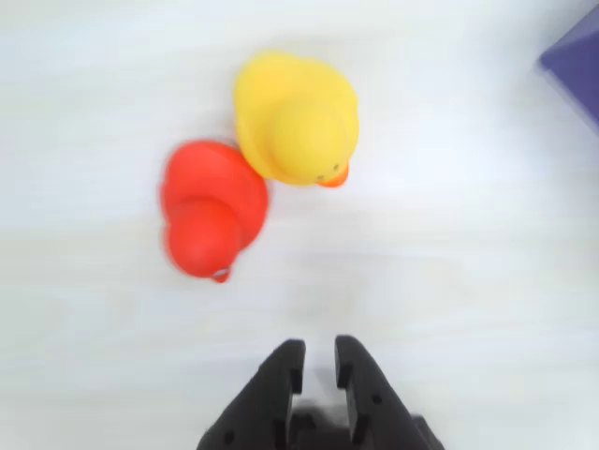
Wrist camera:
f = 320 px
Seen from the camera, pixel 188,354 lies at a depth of 7.6 in.
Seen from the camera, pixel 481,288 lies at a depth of 6.9 in.
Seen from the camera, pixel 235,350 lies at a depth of 7.5 in.
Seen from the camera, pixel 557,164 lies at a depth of 6.7 in.
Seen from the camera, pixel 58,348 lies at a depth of 8.0 in.
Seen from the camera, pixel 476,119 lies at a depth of 6.9 in.
